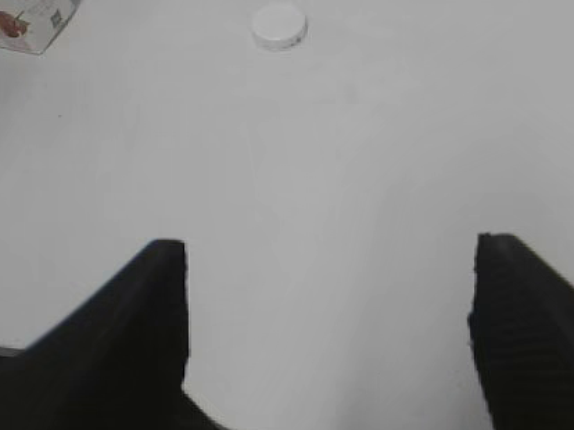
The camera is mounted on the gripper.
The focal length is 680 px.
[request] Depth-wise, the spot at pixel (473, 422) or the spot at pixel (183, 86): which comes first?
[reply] Between the spot at pixel (183, 86) and the spot at pixel (473, 422), the nearer to the camera turns out to be the spot at pixel (473, 422).
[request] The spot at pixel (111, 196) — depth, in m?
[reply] As far as I can tell, the spot at pixel (111, 196) is 0.422 metres from the camera.
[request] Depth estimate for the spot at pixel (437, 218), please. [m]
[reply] From the viewpoint of this photo, the spot at pixel (437, 218) is 0.395 metres away.
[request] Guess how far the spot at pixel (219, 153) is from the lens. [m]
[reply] The depth of the spot at pixel (219, 153) is 0.432 metres.
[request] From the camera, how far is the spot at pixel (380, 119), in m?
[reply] The spot at pixel (380, 119) has a depth from the camera of 0.435 metres.
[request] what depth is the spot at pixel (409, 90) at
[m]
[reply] The picture puts the spot at pixel (409, 90) at a depth of 0.445 metres.
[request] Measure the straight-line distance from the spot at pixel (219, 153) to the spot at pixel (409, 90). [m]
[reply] The spot at pixel (219, 153) and the spot at pixel (409, 90) are 0.132 metres apart.
